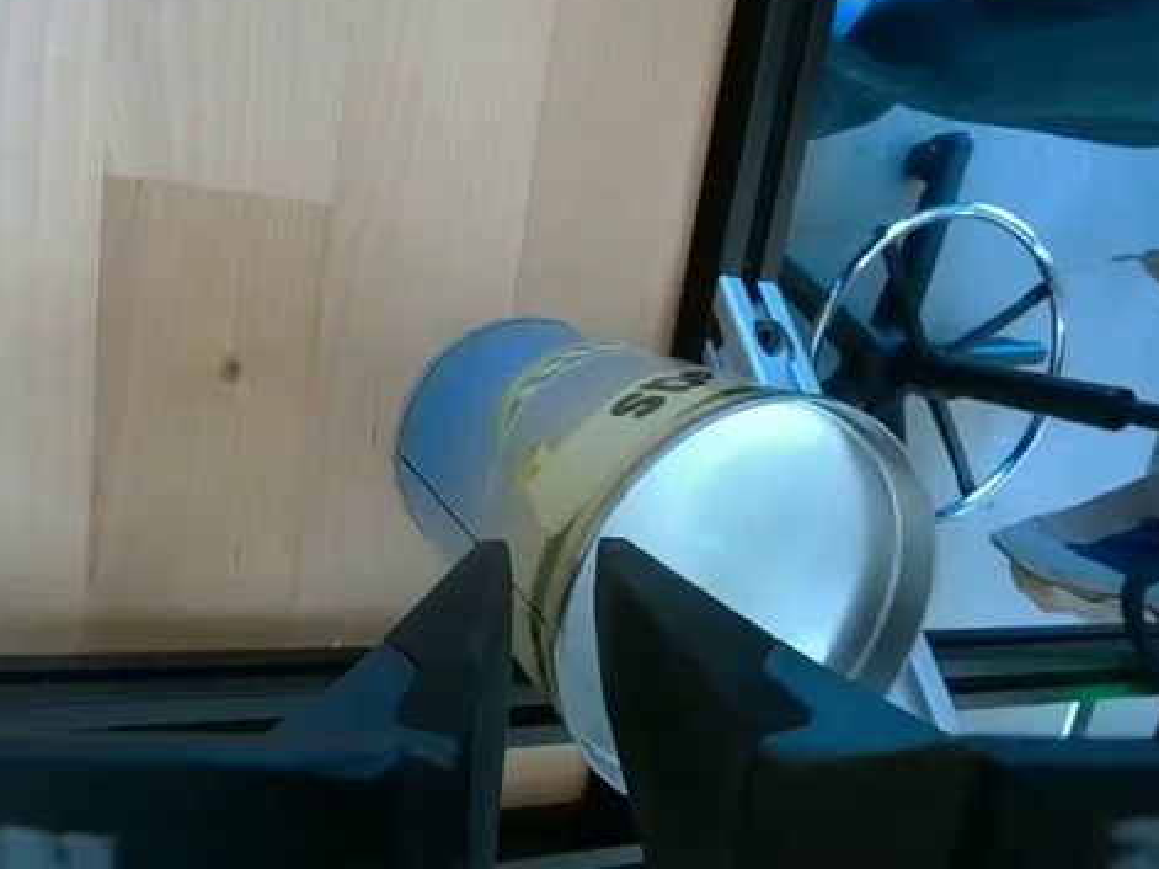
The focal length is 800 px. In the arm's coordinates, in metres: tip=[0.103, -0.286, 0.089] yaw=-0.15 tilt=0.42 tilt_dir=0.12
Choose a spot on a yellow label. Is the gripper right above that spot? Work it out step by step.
Yellow label: at (589, 461)
Spot straight below the gripper: (521, 556)
Error right in the image ≈ 0.013 m
Error up in the image ≈ 0.012 m
Image right, in the arm's axes = (cos(yaw), sin(yaw)) = (cos(-0.15), sin(-0.15)) = (0.989, -0.149)
Image up, in the arm's axes = (-sin(yaw), cos(yaw)) = (0.149, 0.989)
Move = error right × image right + error up × image up = 0.013 × (0.989, -0.149) + 0.012 × (0.149, 0.989) = (0.015, 0.010) m
New position = tip + move = (0.103, -0.286) + (0.015, 0.010) = (0.118, -0.276) m
Length of the move = √(0.015² + 0.010²) = 0.018 m
Lined up (within 0.02 m)? 0.018 < 0.02, so yes
